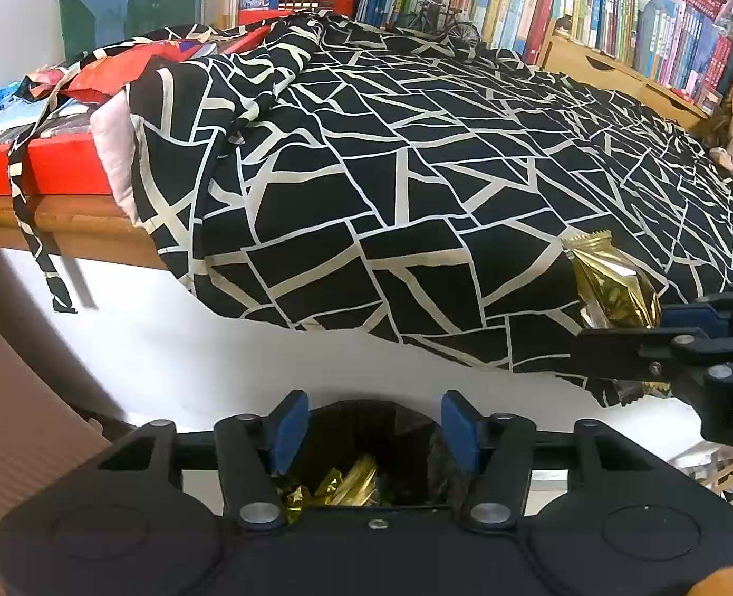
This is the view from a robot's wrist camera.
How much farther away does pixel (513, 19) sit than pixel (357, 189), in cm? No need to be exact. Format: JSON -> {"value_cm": 32}
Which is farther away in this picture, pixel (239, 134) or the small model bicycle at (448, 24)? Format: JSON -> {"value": "small model bicycle at (448, 24)"}
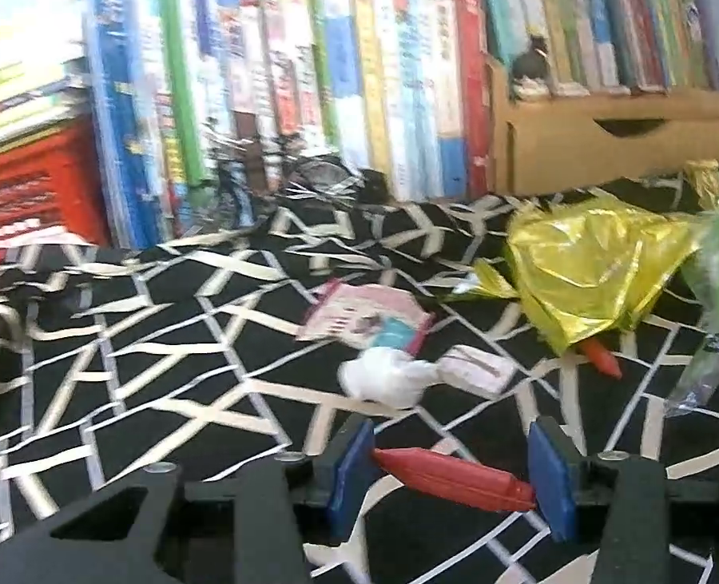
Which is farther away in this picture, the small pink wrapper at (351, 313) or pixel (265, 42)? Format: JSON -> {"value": "pixel (265, 42)"}
